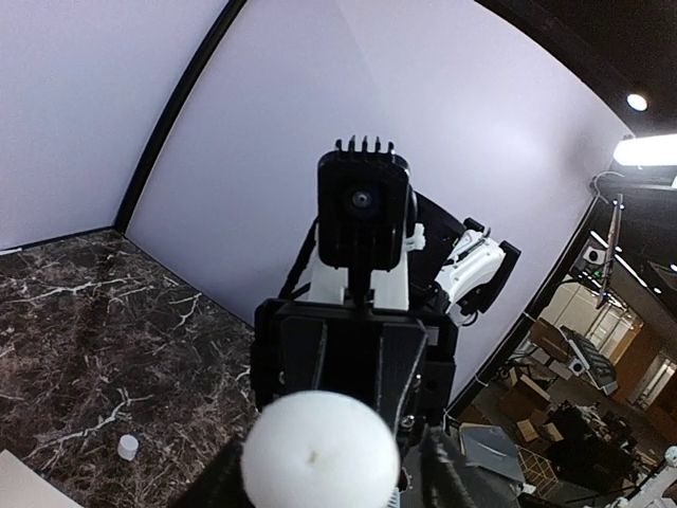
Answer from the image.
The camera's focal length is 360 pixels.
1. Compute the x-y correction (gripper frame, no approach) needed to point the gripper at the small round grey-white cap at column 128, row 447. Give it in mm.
242mm to the left / 260mm down
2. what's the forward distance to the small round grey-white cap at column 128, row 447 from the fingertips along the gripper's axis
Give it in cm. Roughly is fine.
approximately 16cm
